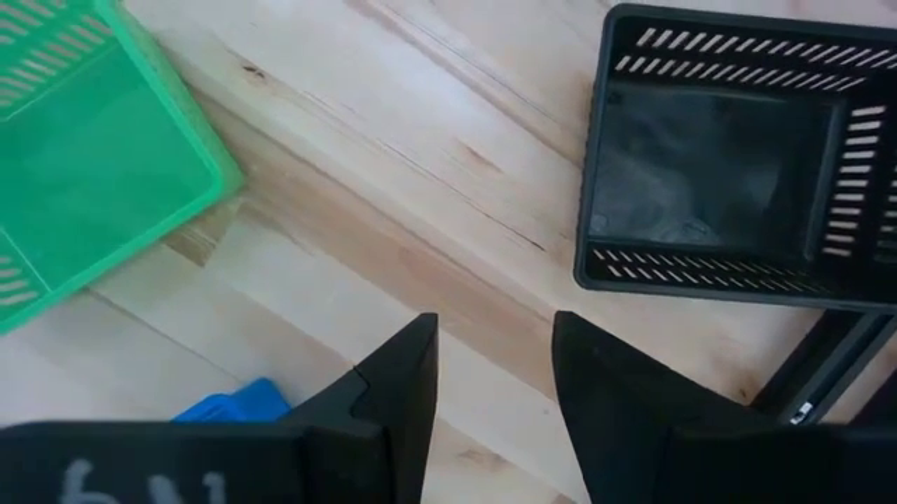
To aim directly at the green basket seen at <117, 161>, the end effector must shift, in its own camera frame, up.
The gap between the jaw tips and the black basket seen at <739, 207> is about 20 cm.
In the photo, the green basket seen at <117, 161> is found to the left of the gripper.
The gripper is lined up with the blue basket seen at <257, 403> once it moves 11 cm to the left and 10 cm down.
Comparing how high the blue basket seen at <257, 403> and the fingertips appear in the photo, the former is lower.
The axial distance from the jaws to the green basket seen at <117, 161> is 14 cm.
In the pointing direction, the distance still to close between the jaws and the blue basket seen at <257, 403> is 9 cm.
